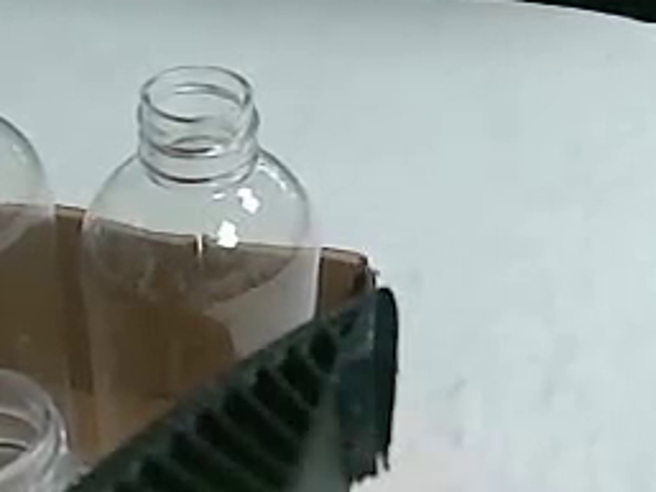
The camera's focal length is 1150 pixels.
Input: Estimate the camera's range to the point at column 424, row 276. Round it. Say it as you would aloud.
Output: thirty-three centimetres
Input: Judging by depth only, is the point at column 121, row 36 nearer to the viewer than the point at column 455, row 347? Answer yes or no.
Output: no
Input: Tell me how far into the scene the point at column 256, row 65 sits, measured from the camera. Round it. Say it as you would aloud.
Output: forty-one centimetres
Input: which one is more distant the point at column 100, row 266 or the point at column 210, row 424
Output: the point at column 100, row 266
